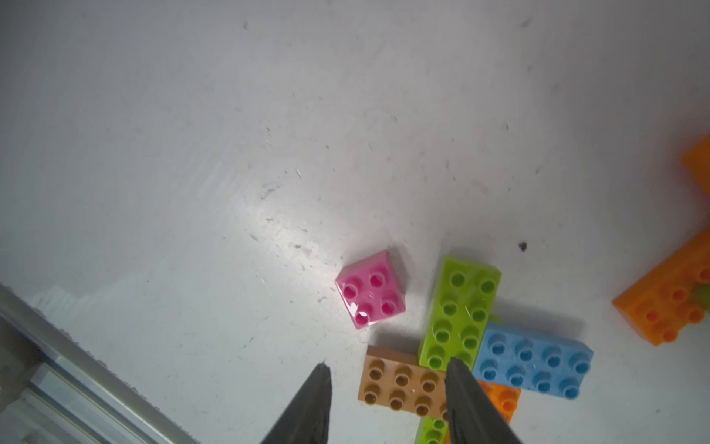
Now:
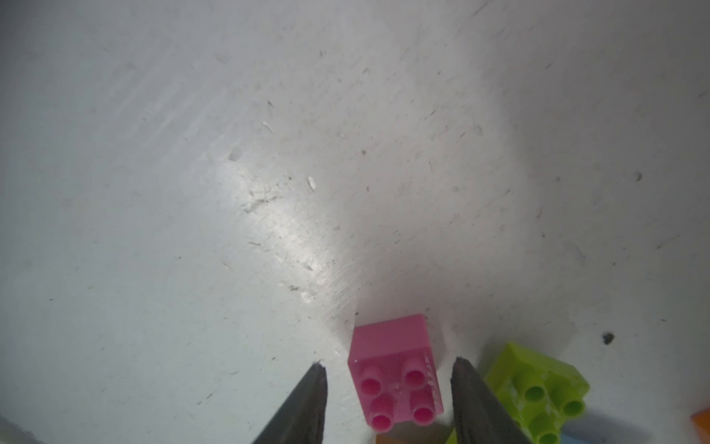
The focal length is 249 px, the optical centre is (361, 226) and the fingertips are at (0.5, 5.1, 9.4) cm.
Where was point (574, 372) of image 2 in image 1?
[492, 267]
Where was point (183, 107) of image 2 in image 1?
[219, 143]
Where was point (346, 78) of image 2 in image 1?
[310, 106]
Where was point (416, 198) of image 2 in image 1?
[365, 169]
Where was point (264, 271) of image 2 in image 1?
[277, 237]
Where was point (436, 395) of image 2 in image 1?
[397, 298]
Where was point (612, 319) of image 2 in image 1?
[522, 231]
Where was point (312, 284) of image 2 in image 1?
[309, 241]
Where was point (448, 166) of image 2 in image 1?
[381, 145]
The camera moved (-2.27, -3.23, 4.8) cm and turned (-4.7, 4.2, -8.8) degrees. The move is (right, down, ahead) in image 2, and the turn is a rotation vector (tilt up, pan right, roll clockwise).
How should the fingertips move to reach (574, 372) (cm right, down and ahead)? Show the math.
Match in image 1: (492, 267)
Lens distortion: small
With the camera's turn undone = (492, 267) rotated by (4.7, -4.2, 8.8) degrees = (462, 263)
Parallax in x = 462 - 574 = -112 px
Pixels from centre = 462 - 361 = 101 px
Depth = (focal length · move right - pixels from centre · move ahead) / parallax = (249 · (-2.27) - 101 · 4.8) / (-112) = (-565.23 - 484.8) / (-112) = -1050.03 / (-112) = 9.4 cm
Right of the camera ≈ 8.0 cm
Down from the camera ≈ 5.1 cm
Offset = (right, down, depth) - fingertips = (8.0, 5.1, 9.4) - (0.5, 5.1, 9.4) = (7.5, 0.0, 0.0) cm
Would the fingertips close on that exact spot? no
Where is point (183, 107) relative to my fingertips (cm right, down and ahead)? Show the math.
Match in image 1: (219, 143)
Lens distortion: small, but non-square pixels can throw off triangulation
Estimated depth ≈ 8.5 cm
Right of the camera ≈ -6.1 cm
Down from the camera ≈ -3.8 cm
Offset = (right, down, depth) - fingertips = (-6.1, -3.8, 8.5) - (0.5, 5.1, 9.4) = (-6.6, -8.9, -0.9) cm
Would the fingertips close on that exact spot? no
